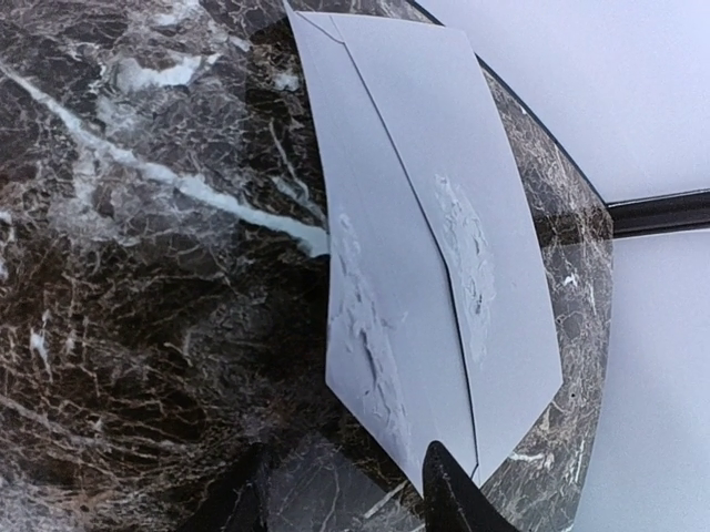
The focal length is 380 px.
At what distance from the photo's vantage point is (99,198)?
0.080 metres

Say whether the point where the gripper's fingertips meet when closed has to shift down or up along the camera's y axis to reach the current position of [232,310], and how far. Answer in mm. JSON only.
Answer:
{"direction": "up", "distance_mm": 40}

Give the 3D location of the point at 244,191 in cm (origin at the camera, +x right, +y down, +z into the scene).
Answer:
(-2.8, -2.1, 10.4)

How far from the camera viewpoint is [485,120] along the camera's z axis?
0.574ft

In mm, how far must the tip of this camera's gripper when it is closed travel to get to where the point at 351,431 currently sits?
25

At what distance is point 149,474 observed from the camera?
0.266ft

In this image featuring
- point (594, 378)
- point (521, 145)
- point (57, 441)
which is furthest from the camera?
point (594, 378)

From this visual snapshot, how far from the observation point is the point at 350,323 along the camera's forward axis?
116 mm

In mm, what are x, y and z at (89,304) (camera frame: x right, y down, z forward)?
(-62, 9, 78)

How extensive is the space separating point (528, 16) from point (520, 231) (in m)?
0.131

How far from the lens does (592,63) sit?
0.624 ft

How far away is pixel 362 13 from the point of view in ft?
0.445

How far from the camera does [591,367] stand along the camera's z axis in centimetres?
25.1

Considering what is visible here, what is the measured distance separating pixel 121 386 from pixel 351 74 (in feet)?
0.409

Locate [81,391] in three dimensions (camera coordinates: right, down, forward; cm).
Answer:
(-6.4, 3.0, 7.4)

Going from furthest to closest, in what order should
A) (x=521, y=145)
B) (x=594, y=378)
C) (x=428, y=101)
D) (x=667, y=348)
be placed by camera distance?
1. (x=667, y=348)
2. (x=594, y=378)
3. (x=521, y=145)
4. (x=428, y=101)

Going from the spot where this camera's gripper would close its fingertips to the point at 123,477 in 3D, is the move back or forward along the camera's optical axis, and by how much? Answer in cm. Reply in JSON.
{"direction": "back", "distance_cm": 1.7}

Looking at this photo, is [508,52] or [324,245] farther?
[508,52]

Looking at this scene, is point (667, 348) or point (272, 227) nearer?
point (272, 227)

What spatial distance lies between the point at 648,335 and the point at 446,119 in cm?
33.9

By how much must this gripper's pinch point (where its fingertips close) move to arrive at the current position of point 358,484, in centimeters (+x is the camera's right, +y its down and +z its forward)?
(0.5, 2.4, 2.5)

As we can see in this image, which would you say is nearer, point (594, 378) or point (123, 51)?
point (123, 51)

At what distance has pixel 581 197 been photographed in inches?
9.99

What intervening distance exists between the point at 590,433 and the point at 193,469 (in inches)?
12.23

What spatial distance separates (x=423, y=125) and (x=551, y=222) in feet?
0.404

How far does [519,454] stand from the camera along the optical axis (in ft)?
0.591

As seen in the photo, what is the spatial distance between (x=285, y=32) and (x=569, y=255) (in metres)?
0.221
